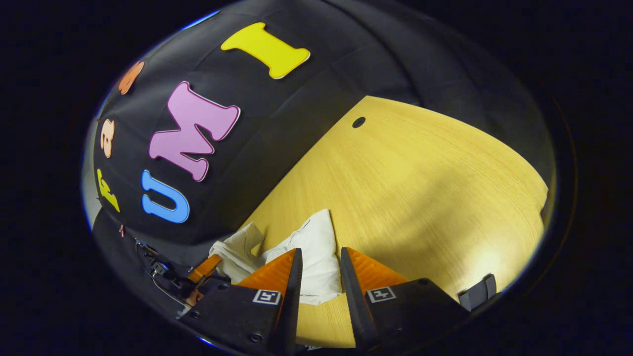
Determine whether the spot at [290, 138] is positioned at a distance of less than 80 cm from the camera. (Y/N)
Y
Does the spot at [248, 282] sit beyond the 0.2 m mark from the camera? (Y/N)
N
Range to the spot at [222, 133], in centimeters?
46.3 cm
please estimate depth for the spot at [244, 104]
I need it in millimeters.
424 mm
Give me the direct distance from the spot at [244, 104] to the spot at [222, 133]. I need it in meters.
0.140 m
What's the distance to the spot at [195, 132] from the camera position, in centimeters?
41.4 cm
